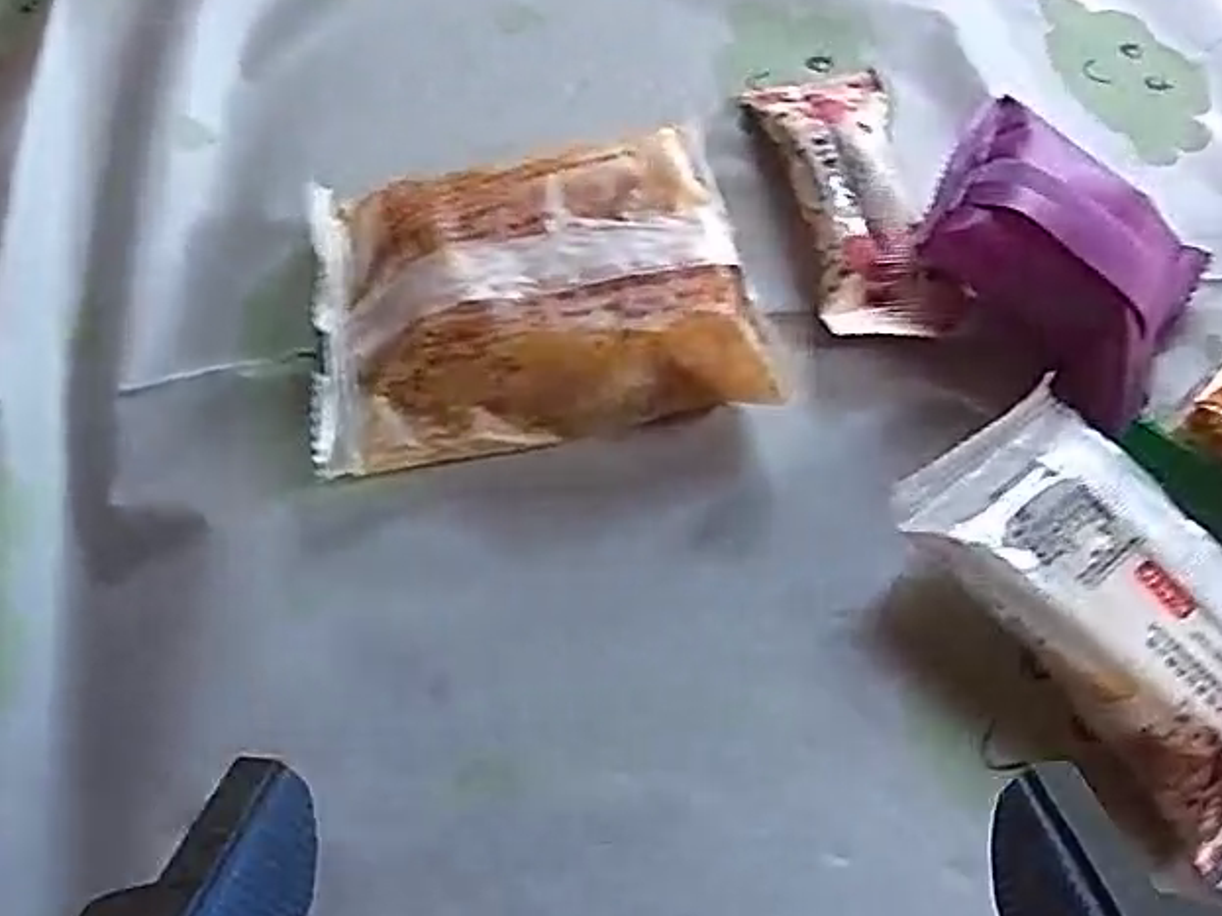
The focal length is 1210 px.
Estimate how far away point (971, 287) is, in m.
0.234
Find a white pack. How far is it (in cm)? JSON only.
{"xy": [1113, 616], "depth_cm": 19.2}
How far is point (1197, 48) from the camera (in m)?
0.307
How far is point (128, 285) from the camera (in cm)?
24.7
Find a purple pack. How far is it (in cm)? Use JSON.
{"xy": [1054, 234], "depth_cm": 22.2}
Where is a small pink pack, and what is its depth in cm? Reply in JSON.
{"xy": [848, 204], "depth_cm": 24.7}
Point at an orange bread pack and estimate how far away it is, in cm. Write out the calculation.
Position in the image: (544, 303)
Edges: (328, 340), (739, 263)
Apparent span = sqrt((739 - 328)^2 + (340 - 263)^2) = 418 px
True span: about 8.0 cm
Depth = focal length * true span / apparent span = 1210 * 8.0 / 418 = 23.2 cm
